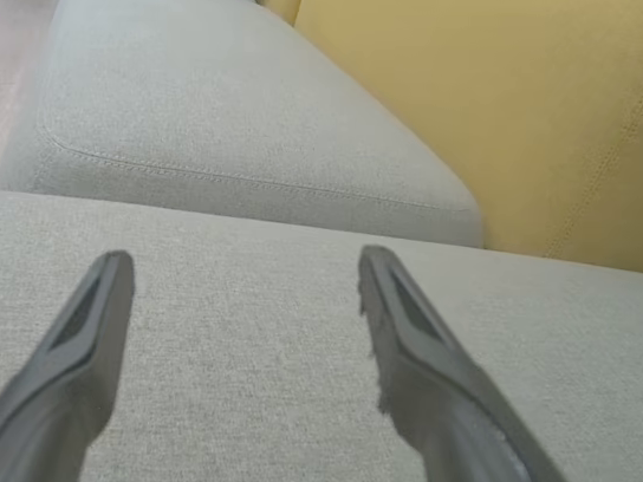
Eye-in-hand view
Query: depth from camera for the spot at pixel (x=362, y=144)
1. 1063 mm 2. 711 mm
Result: 2
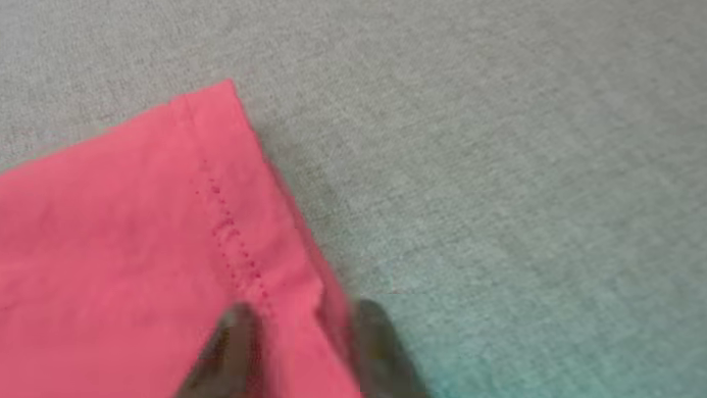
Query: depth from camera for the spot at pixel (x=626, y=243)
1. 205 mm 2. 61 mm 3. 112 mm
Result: 3
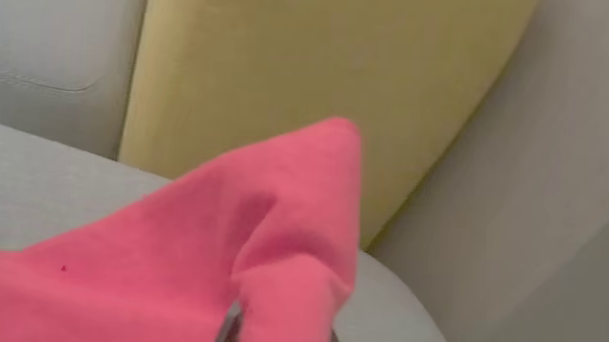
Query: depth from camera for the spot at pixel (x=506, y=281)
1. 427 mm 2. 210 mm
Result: 1
